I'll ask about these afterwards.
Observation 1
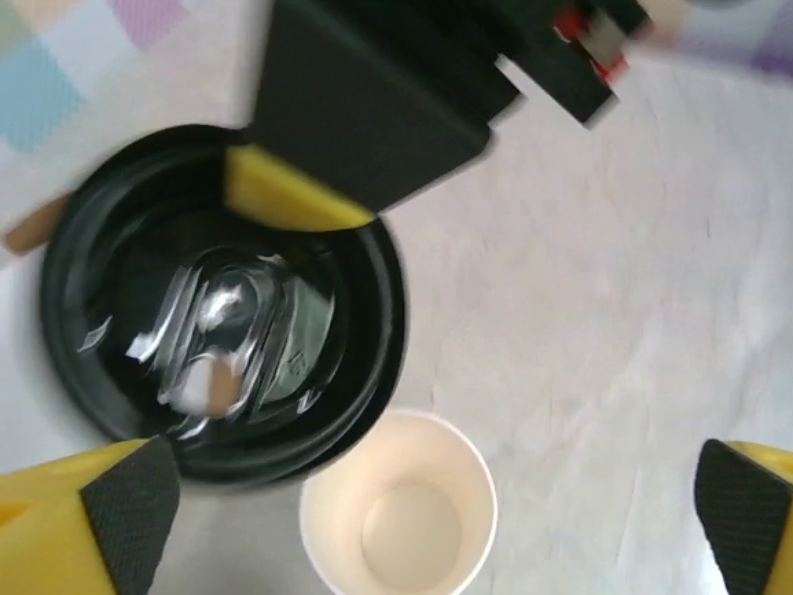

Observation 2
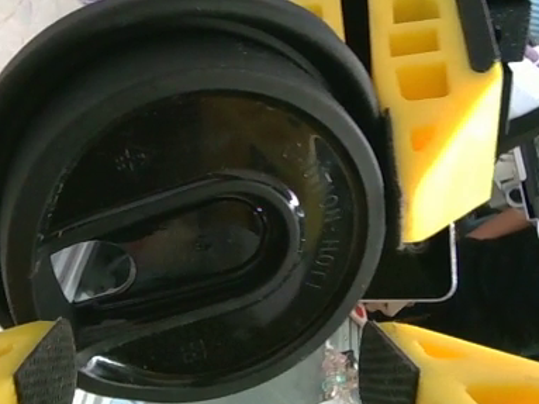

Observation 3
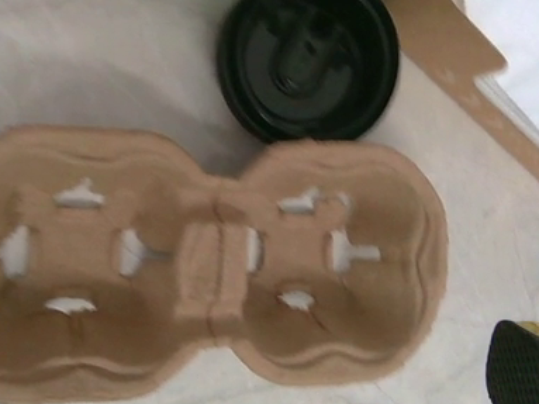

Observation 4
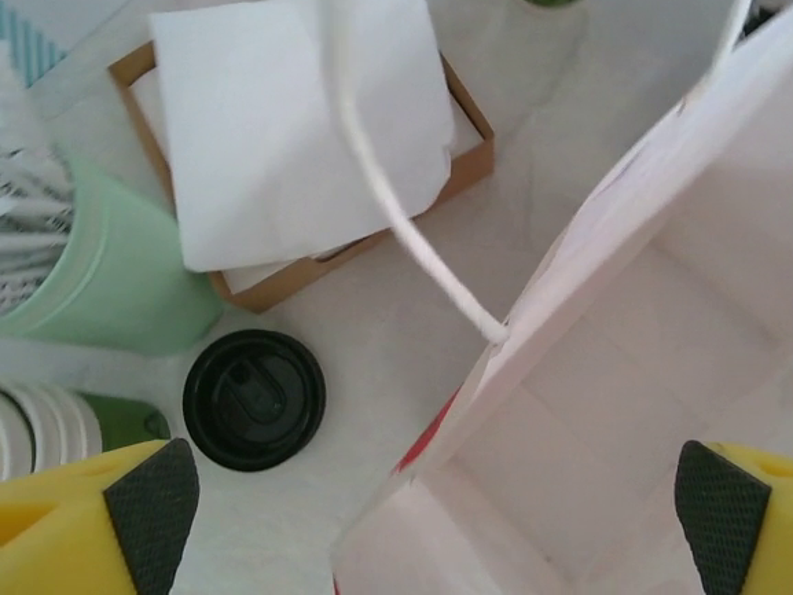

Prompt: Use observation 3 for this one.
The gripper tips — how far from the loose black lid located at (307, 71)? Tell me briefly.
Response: About 20.4 centimetres from the loose black lid located at (307, 71).

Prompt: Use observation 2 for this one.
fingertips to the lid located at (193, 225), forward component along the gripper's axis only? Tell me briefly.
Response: Close to 1.9 centimetres.

